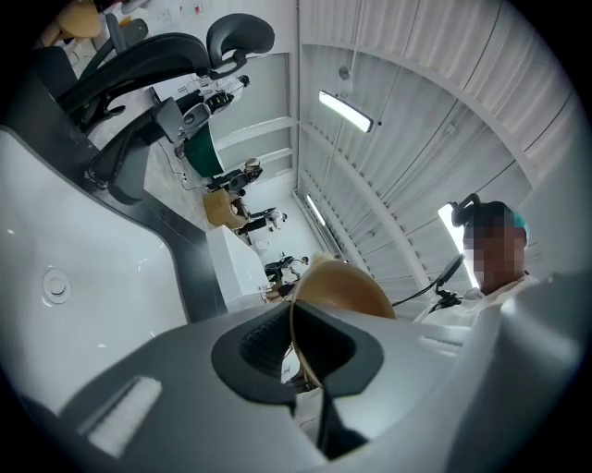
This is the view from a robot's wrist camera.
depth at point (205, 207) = 2.313 metres
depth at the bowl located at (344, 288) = 0.145 metres
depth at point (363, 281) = 0.141 metres
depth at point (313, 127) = 2.987 metres
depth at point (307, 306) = 0.094 metres
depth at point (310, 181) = 4.272 metres
